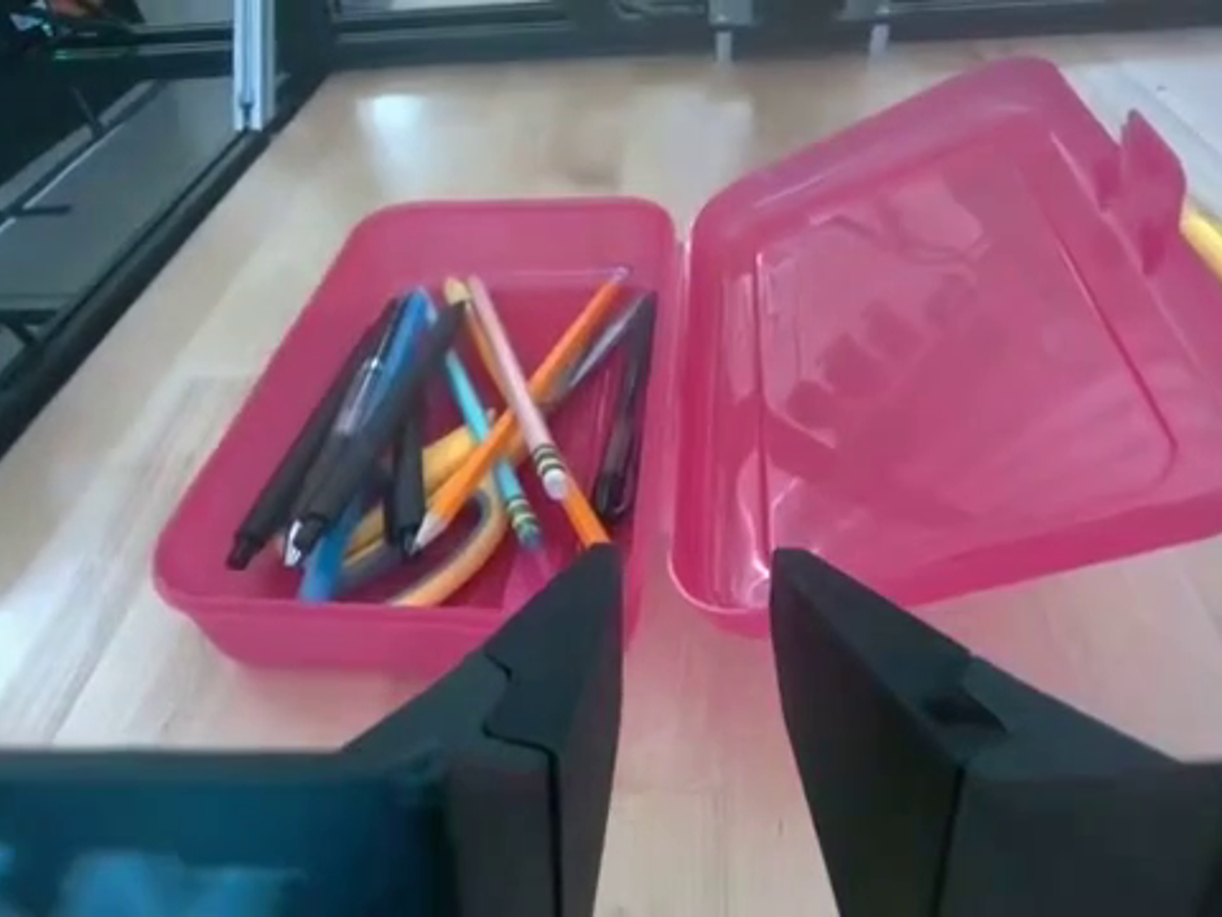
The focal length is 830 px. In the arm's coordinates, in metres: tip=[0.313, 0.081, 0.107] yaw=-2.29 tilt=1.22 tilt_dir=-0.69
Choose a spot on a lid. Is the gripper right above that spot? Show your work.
Lid: pixel (971, 322)
Spot straight below the gripper: below the image
Offset right in the image ≈ 0.088 m
Offset up in the image ≈ 0.141 m
Image right, in the arm's axes = (cos(yaw), sin(yaw)) = (cos(-2.29), sin(-2.29)) = (-0.659, -0.752)
Image up, in the arm's axes = (-sin(yaw), cos(yaw)) = (0.752, -0.659)
Move = offset right × image right + offset up × image up = 0.088 × (-0.659, -0.752) + 0.141 × (0.752, -0.659) = (0.048, -0.159) m
Goal = tip + move = (0.313, 0.081) + (0.048, -0.159) = (0.361, -0.078) m
Distance to move = √(0.048² + (-0.159)²) = 0.166 m
Lined up (within 0.02 m)? 0.166 ≥ 0.02, so no
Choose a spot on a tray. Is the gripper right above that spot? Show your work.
Tray: pixel (322, 630)
Spot straight below the gripper: below the image
Offset right in the image ≈ -0.097 m
Offset up in the image ≈ 0.062 m
Image right, in the arm's axes = (cos(yaw), sin(yaw)) = (cos(-2.29), sin(-2.29)) = (-0.659, -0.752)
Image up, in the arm's axes = (-sin(yaw), cos(yaw)) = (0.752, -0.659)
Move = offset right × image right + offset up × image up = -0.097 × (-0.659, -0.752) + 0.062 × (0.752, -0.659) = (0.111, 0.032) m
Goal = tip + move = (0.313, 0.081) + (0.111, 0.032) = (0.424, 0.113) m
Distance to move = √(0.111² + 0.032²) = 0.116 m
Lined up (within 0.02 m)? 0.116 ≥ 0.02, so no
